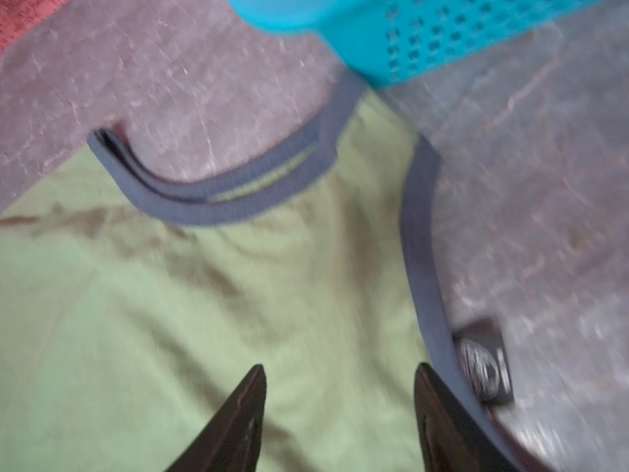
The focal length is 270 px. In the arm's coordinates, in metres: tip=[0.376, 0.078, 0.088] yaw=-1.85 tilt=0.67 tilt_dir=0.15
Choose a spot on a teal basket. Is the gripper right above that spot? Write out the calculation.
Teal basket: at (392, 38)
Where the gripper would land: (371, 333)
Gap right in the image ≈ 0.023 m
Gap up in the image ≈ 0.134 m
Image right, in the arm's axes = (cos(yaw), sin(yaw)) = (cos(-1.85), sin(-1.85)) = (-0.276, -0.961)
Image up, in the arm's axes = (-sin(yaw), cos(yaw)) = (0.961, -0.276)
Move = gap right · image right + gap up · image up = 0.023 · (-0.276, -0.961) + 0.134 · (0.961, -0.276) = (0.122, -0.059) m
Goal = tip + move = (0.376, 0.078) + (0.122, -0.059) = (0.498, 0.019) m
Distance to move = √(0.122² + (-0.059)²) = 0.136 m
Lined up (within 0.02 m)? 0.136 ≥ 0.02, so no
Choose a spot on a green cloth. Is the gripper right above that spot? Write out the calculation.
Green cloth: at (125, 313)
Where the gripper would land: (371, 333)
Gap right in the image ≈ -0.205 m
Gap up in the image ≈ 0.003 m
Image right, in the arm's axes = (cos(yaw), sin(yaw)) = (cos(-1.85), sin(-1.85)) = (-0.276, -0.961)
Image up, in the arm's axes = (-sin(yaw), cos(yaw)) = (0.961, -0.276)
Move = gap right · image right + gap up · image up = -0.205 · (-0.276, -0.961) + 0.003 · (0.961, -0.276) = (0.059, 0.196) m
Goal = tip + move = (0.376, 0.078) + (0.059, 0.196) = (0.435, 0.274) m
Distance to move = √(0.059² + 0.196²) = 0.205 m
Lined up (within 0.02 m)? 0.205 ≥ 0.02, so no
